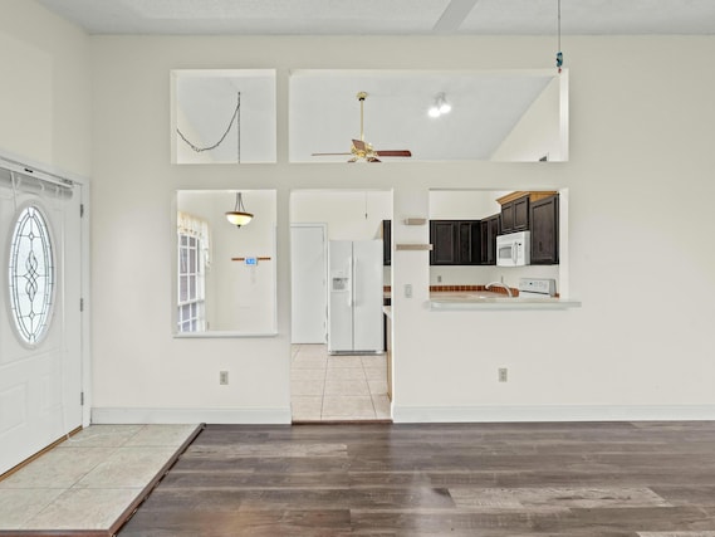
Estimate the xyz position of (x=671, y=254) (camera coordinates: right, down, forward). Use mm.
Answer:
(2515, -110, 3669)

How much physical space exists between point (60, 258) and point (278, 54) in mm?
2274

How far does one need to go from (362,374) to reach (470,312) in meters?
2.09

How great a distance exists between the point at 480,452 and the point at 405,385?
0.77 metres

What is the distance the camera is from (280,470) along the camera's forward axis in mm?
2759

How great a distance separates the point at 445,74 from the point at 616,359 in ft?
8.75

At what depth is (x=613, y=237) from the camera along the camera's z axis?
3.65 meters

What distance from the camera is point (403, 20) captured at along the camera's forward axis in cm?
334

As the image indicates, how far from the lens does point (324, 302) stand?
737cm

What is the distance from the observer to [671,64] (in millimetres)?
3663

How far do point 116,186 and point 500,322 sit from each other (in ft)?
10.7

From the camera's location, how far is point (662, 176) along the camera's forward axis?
3664 millimetres

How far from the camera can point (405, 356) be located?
361 centimetres

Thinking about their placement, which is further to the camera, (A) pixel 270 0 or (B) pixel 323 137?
(B) pixel 323 137

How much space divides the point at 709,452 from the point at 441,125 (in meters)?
4.56

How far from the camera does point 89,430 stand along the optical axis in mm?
3373

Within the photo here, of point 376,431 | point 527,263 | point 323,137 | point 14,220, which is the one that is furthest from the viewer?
point 323,137

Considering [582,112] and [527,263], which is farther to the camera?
[527,263]

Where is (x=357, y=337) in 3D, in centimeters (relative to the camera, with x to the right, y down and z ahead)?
(0, 103, 665)

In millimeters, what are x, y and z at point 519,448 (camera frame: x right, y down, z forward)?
(1123, 1248, 3135)

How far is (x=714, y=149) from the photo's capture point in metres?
3.67

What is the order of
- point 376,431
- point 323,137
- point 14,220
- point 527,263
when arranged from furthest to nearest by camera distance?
point 323,137
point 527,263
point 376,431
point 14,220

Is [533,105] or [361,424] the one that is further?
[533,105]
